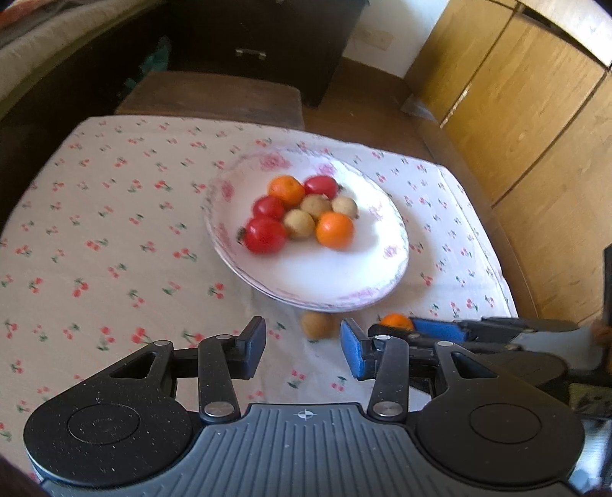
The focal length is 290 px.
Question: What's the depth to the brown fruit at column 316, row 325, in metres?
Answer: 0.20

Question: In terms of distance to the camera, which is greater: pixel column 373, row 65 or pixel column 417, row 314?
Answer: pixel column 373, row 65

Question: Does the camera see pixel column 380, row 317 at a greater distance than pixel column 438, row 228? Write 1 for yes and 0 for no.
Answer: 0

Question: Pixel column 437, row 88 or pixel column 225, row 106, which one's closer?
Answer: pixel column 225, row 106

Question: Find the depth of pixel column 347, row 307. Report lengths in metres.
Answer: 0.20

Question: Measure pixel column 347, row 307 to pixel column 437, row 88, straight line. Report lengths in metres.
Answer: 1.14

